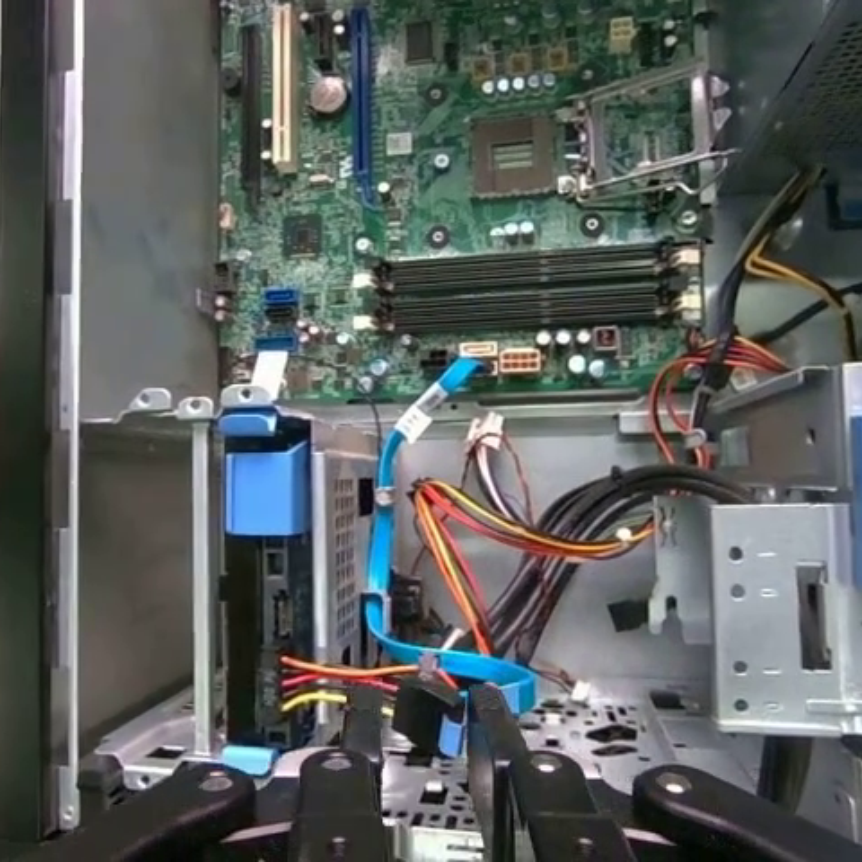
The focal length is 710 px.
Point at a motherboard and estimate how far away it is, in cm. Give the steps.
Pixel: (464, 178)
Edges: (221, 201), (699, 201)
Size in pixels = 699 - 221 = 478 px
Physical size ≈ 24.2 cm
Depth = focal length * physical size / size in pixels = 710 * 24.2 / 478 = 35.9 cm
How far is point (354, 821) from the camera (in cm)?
9.4
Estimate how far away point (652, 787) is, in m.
0.105
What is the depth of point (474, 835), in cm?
19.4
